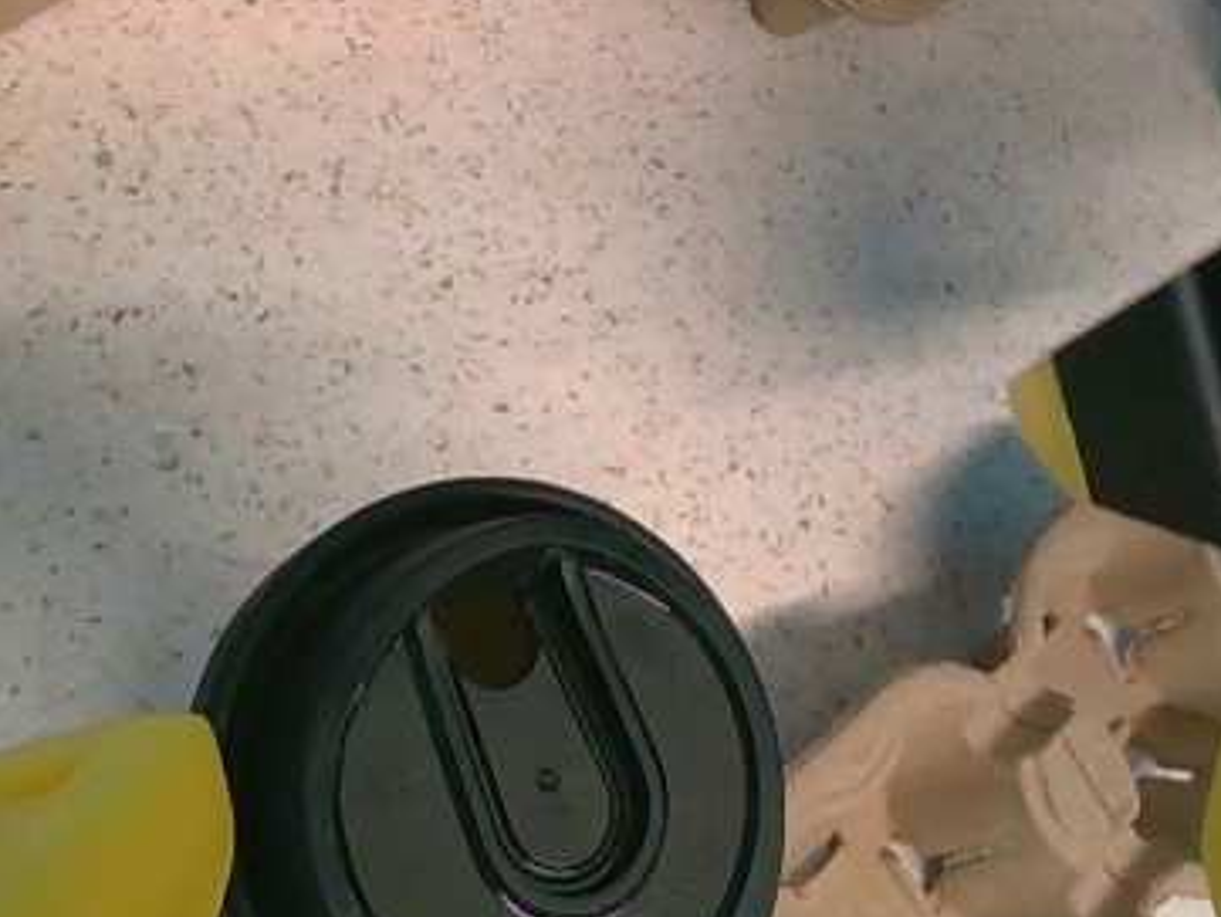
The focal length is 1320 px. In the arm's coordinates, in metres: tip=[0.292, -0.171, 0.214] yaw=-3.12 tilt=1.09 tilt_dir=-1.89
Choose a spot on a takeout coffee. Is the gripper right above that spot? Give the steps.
Takeout coffee: at (488, 830)
Where the gripper would land: (343, 885)
Gap right in the picture ≈ 0.018 m
Gap up in the picture ≈ 0.008 m
Picture right, in the arm's axes = (cos(yaw), sin(yaw)) = (cos(-3.12), sin(-3.12)) = (-1.000, -0.022)
Picture up, in the arm's axes = (-sin(yaw), cos(yaw)) = (0.022, -1.000)
Move = gap right × picture right + gap up × picture up = 0.018 × (-1.000, -0.022) + 0.008 × (0.022, -1.000) = (-0.018, -0.008) m
Goal = tip + move = (0.292, -0.171) + (-0.018, -0.008) = (0.274, -0.179) m
Distance to move = √((-0.018)² + (-0.008)²) = 0.01970 m
Lined up (within 0.02 m)? 0.01970 < 0.02, so yes
